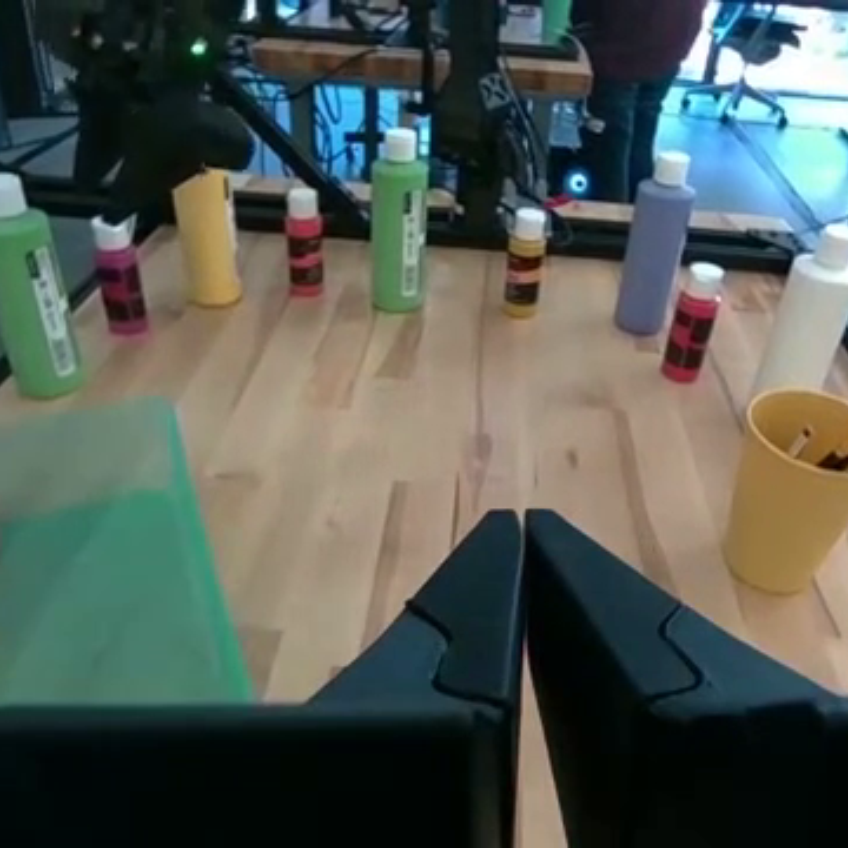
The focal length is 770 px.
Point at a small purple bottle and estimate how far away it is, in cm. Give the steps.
Pixel: (665, 196)
Edge pixels: (638, 332), (674, 152)
Apparent span = √((674 - 638)² + (332 - 152)²) = 184 px
Actual span ≈ 16.4 cm
Distance from the camera = focal length · actual span / apparent span = 770 · 16.4 / 184 = 68.6 cm
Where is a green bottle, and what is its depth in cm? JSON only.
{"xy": [10, 227], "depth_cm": 50.9}
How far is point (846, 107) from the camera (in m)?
4.425
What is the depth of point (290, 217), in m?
0.708
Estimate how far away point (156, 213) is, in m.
0.854
